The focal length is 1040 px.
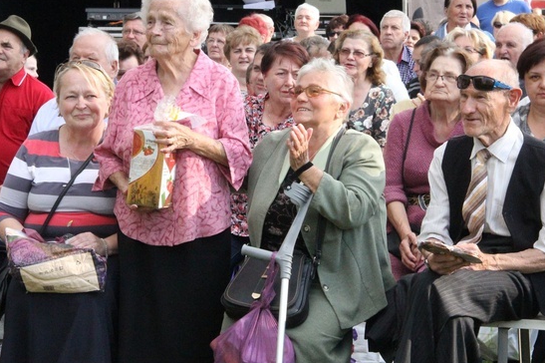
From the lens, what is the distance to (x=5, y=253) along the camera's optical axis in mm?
4835

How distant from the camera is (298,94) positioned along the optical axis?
4.42m

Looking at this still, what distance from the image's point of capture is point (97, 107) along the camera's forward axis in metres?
4.61

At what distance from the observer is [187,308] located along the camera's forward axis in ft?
14.3

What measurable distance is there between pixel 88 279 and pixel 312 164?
41.8 inches

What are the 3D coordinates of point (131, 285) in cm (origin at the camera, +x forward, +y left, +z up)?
(440, 60, -44)

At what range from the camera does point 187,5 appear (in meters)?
4.28

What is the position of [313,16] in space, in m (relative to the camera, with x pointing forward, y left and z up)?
(8.91, -0.35, 1.42)

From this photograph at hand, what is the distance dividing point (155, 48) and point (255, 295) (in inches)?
43.3

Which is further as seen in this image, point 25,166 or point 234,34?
point 234,34

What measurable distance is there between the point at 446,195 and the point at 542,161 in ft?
1.43

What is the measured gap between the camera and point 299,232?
4.27 metres

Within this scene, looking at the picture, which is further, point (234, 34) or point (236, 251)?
point (234, 34)

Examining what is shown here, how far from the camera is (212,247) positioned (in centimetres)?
437

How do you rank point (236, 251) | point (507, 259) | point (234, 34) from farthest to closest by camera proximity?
point (234, 34) > point (236, 251) > point (507, 259)

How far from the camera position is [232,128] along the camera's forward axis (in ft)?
14.3

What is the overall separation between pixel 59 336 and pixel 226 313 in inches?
28.8

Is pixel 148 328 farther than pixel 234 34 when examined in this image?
No

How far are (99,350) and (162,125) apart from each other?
40.3 inches

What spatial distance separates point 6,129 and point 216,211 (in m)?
2.44

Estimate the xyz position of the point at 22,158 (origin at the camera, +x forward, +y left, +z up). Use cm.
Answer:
(465, 113, 11)

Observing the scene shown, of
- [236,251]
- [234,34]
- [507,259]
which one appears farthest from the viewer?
[234,34]

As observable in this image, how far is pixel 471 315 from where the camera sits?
4.04 meters
